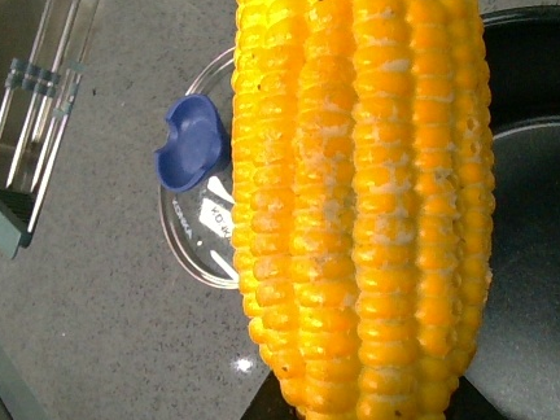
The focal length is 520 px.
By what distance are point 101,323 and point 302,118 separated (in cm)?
42.0

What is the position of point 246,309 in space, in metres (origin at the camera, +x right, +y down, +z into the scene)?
(-0.005, 0.016, 0.083)

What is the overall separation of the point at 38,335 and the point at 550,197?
49.4 centimetres

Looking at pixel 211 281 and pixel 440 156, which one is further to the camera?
pixel 211 281

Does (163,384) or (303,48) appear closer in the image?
(303,48)

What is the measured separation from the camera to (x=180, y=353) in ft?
1.225

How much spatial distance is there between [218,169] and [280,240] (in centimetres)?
24.8

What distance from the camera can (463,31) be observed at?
0.081m

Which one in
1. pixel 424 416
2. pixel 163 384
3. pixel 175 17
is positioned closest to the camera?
pixel 424 416

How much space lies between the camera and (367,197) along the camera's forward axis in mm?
74

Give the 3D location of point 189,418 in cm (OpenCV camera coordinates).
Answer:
(-6.3, 14.6, 35.6)

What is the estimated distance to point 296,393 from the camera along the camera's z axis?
0.075m

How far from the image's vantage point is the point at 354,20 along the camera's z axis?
0.078m

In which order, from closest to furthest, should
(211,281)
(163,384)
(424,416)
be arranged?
1. (424,416)
2. (211,281)
3. (163,384)

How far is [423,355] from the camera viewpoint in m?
0.073

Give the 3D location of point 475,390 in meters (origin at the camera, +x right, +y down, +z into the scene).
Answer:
(0.031, 0.029, 0.080)

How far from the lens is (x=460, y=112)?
79 mm

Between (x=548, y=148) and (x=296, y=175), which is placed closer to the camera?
(x=296, y=175)

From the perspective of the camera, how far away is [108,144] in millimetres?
488

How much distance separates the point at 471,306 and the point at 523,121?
0.177 m

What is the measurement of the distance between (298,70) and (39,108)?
0.606 m

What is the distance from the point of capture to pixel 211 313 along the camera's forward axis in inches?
14.07

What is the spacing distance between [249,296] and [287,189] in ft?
0.060
